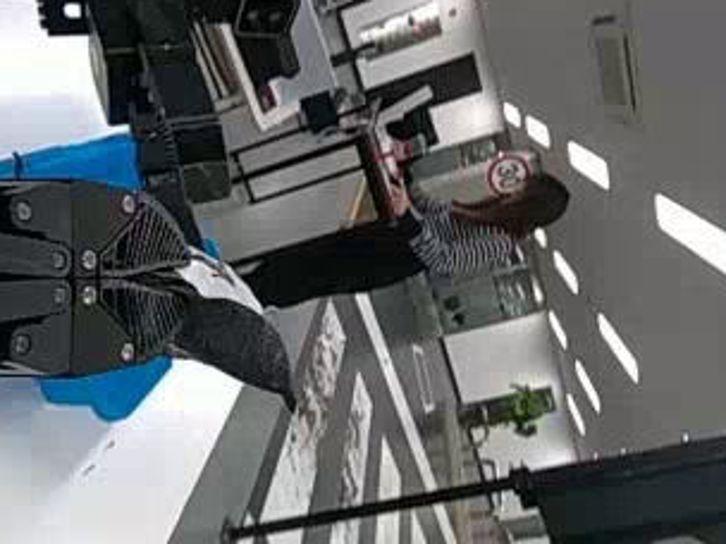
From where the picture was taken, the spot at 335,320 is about 427.5 centimetres away.
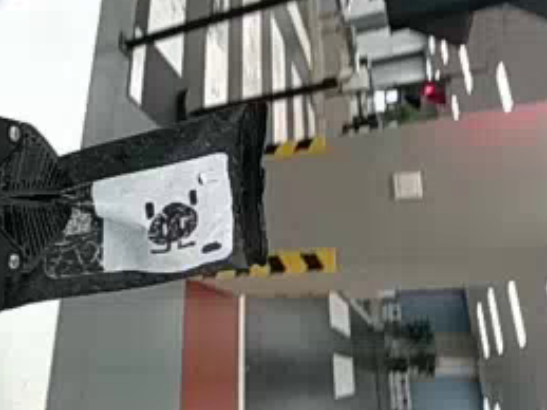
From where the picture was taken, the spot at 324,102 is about 789.9 centimetres away.
